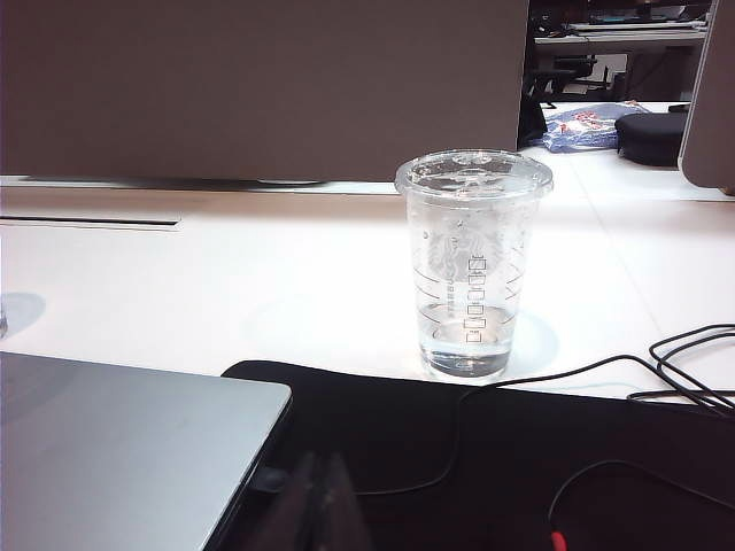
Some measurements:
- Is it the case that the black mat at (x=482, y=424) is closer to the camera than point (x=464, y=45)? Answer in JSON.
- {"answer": true}
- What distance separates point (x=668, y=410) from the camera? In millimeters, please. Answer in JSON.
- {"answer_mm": 322}
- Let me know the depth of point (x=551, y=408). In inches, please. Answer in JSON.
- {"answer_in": 12.9}
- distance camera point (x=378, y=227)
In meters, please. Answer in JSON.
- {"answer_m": 0.625}
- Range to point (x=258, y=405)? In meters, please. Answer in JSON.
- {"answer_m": 0.315}
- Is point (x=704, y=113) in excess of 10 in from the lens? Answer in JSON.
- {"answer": true}
